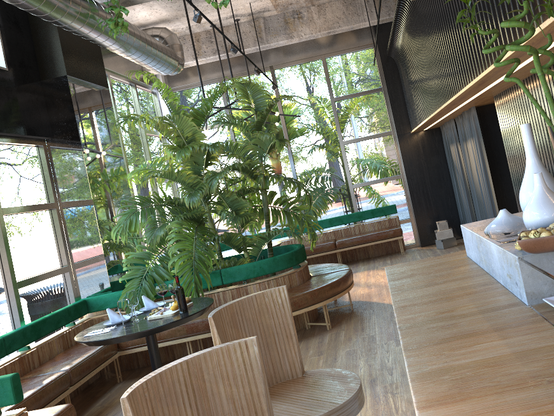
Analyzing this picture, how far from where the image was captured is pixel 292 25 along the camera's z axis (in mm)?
9347

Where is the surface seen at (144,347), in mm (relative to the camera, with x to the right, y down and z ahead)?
(-1283, 1358, 5857)

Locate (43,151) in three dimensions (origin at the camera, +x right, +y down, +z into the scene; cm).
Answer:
(-252, -63, 645)

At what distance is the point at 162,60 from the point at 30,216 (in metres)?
2.76

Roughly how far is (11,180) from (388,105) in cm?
635

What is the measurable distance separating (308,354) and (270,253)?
1876 millimetres

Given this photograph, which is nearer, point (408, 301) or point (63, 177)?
point (408, 301)

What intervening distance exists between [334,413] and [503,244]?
88 cm

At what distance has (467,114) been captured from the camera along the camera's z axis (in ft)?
22.7

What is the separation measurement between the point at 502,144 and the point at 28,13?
5672mm

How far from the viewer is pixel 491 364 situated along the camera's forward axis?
130 centimetres

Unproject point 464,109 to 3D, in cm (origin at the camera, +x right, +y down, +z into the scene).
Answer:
(227, -119, 658)

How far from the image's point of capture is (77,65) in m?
6.73

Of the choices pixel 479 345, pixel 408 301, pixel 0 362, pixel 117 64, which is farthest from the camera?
pixel 117 64

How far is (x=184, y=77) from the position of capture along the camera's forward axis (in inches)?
413

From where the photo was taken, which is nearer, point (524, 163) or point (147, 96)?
point (524, 163)

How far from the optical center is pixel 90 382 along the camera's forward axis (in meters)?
6.23

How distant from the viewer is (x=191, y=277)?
5926 mm

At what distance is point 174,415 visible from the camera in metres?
1.71

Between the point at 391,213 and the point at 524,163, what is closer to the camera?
the point at 524,163

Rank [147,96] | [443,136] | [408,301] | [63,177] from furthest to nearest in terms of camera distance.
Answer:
[147,96] → [443,136] → [63,177] → [408,301]

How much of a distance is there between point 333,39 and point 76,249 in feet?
19.3

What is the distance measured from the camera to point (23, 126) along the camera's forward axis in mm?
5991
